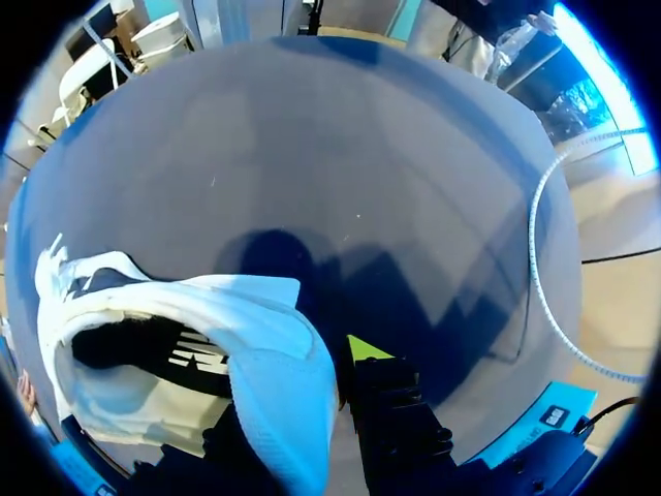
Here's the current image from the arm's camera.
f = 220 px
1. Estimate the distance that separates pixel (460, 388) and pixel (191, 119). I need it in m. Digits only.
0.382
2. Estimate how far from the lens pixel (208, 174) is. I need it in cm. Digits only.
14.9
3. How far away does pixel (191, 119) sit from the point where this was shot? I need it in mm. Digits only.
151
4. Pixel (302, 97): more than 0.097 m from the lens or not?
yes
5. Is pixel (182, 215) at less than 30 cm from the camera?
yes
